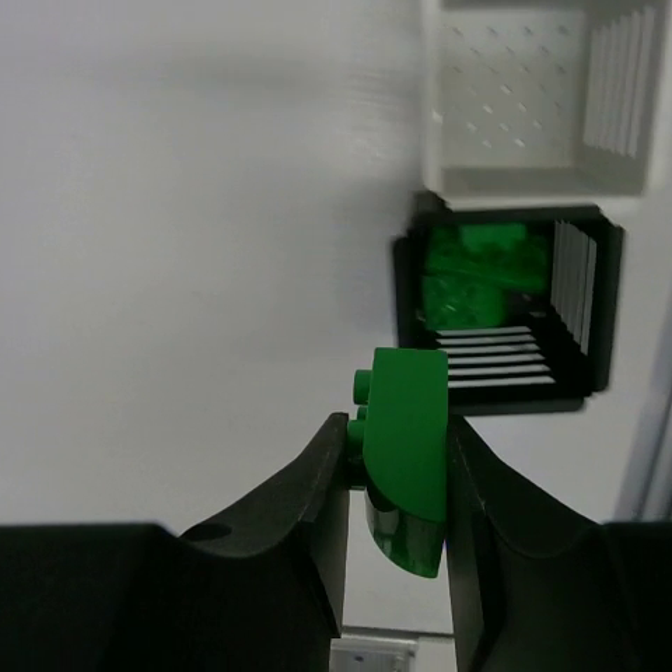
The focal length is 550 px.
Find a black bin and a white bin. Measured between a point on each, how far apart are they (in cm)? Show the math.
Black bin: at (543, 360), depth ≈ 26.2 cm
White bin: at (541, 94), depth ≈ 27.7 cm
Gap across the image ≈ 13.4 cm
Depth gap = 27.7 − 26.2 = 1.5 cm
Distance = √(gap across the image² + depth gap²) = √(13.4² + 1.5²) = 13.5 cm
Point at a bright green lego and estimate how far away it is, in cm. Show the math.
Location: (398, 430)
Opposite edges: (395, 561), (398, 348)
Size in the image = √((398 − 395)² + (561 − 348)²) = 213 px
True size ≈ 5.1 cm
Distance = focal length × true size ÷ size in the image = 550 × 5.1 ÷ 213 = 13.2 cm
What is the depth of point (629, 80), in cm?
21.0
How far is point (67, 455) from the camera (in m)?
0.37
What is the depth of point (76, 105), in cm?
28.9
